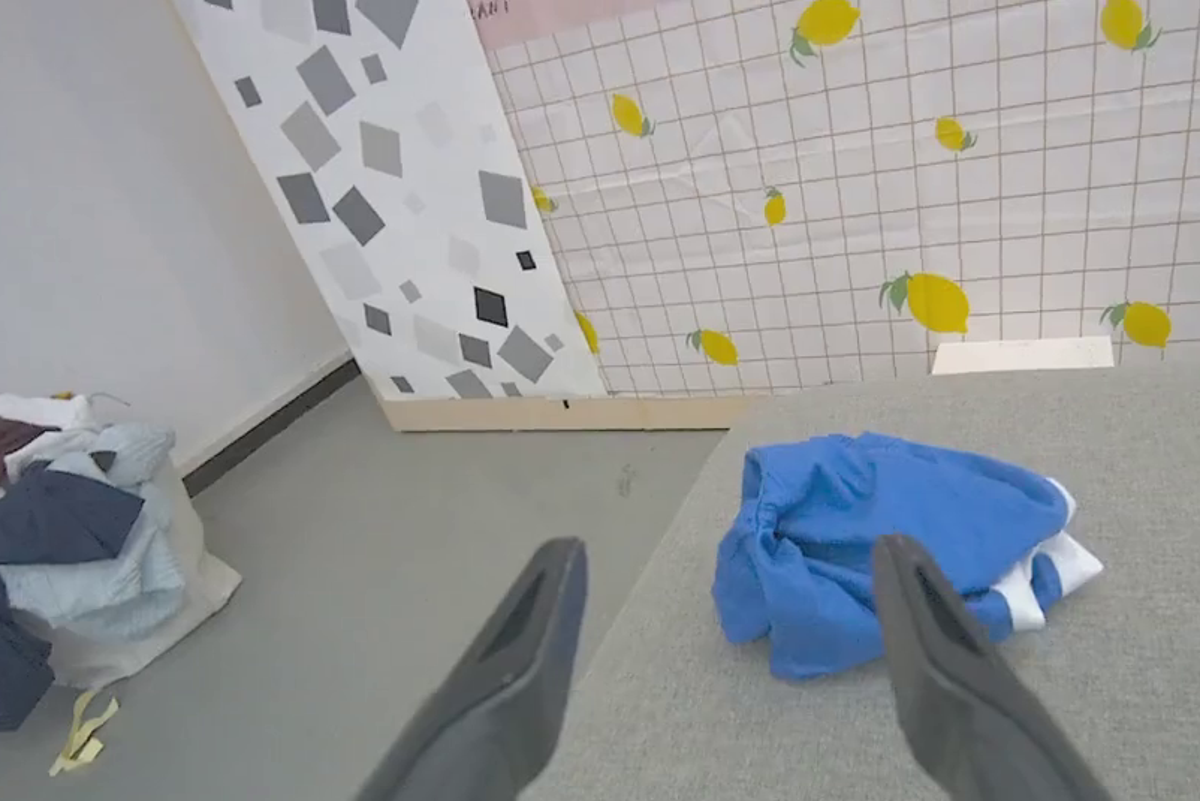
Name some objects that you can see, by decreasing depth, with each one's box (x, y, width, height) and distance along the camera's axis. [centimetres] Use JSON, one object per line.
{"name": "yellow strip", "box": [49, 690, 71, 87], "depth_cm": 100.2}
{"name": "blue cloth", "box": [714, 434, 356, 246], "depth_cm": 30.3}

